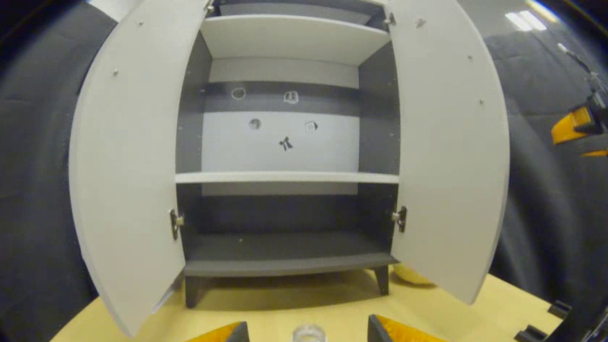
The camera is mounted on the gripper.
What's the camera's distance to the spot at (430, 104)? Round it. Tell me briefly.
Estimated at 0.40 m.
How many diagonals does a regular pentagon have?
A regular pentagon has five diagonals.
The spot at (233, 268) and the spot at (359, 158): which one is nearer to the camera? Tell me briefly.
Should be the spot at (233, 268).
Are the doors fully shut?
No, they're open.
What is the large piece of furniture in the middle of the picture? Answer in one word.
Cabinet
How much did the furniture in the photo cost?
The photo can't show that.
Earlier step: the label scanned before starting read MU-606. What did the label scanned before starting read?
It read MU-606.
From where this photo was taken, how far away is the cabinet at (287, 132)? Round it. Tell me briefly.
The camera is 0.73 m from the cabinet at (287, 132).
